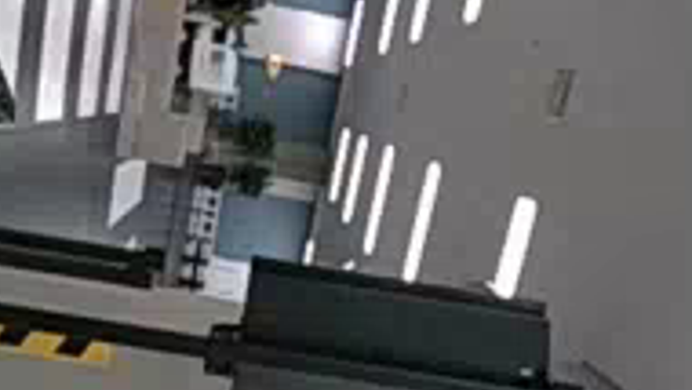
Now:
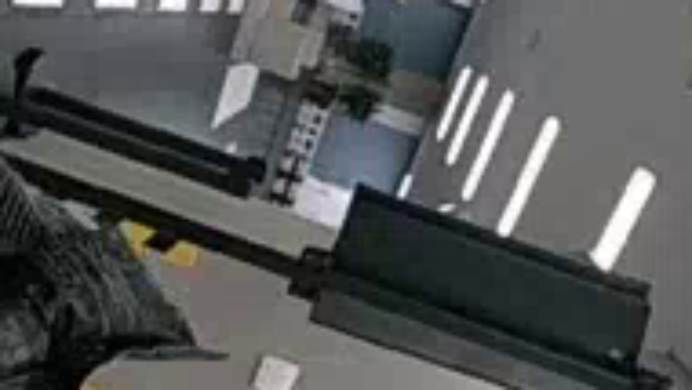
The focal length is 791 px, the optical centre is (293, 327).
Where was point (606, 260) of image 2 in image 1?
[506, 288]
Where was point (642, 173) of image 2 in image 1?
[524, 201]
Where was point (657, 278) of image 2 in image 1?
[551, 295]
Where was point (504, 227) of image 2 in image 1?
[408, 274]
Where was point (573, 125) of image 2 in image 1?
[453, 167]
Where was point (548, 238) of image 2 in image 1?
[449, 277]
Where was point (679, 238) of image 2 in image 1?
[568, 255]
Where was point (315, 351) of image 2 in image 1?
out of view
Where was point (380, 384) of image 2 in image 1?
out of view
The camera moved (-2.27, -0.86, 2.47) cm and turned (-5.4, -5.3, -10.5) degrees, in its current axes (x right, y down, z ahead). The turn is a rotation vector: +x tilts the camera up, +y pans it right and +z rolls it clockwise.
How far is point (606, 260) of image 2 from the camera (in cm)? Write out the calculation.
Match in image 1: (506, 288)
Lens distortion: small
With the camera's turn undone = (506, 288) rotated by (5.4, 5.3, 10.5) degrees = (599, 259)
Parallax in x = 599 - 606 = -7 px, too small to triangulate
Estimated depth ≈ 415.9 cm
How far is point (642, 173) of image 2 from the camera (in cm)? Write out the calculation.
Match in image 1: (524, 201)
Lens distortion: small
With the camera's turn undone = (524, 201) rotated by (5.4, 5.3, 10.5) degrees = (638, 172)
Parallax in x = 638 - 642 = -4 px, too small to triangulate
Estimated depth ≈ 406.8 cm
